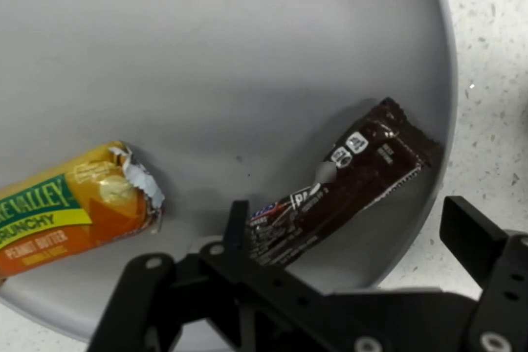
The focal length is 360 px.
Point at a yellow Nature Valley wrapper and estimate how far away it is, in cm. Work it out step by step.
Position in the image: (50, 210)
Endpoints: (38, 174), (70, 255)
Apparent size = √((70 − 38)² + (255 − 174)²) = 87 px
Real size ≈ 4.0 cm
Depth = focal length × real size ÷ apparent size = 360 × 4.0 ÷ 87 = 16.6 cm
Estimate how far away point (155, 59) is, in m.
0.155
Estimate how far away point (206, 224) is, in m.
0.185
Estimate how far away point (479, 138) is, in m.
0.162
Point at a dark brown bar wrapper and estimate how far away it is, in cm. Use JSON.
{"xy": [354, 184], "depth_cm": 15.6}
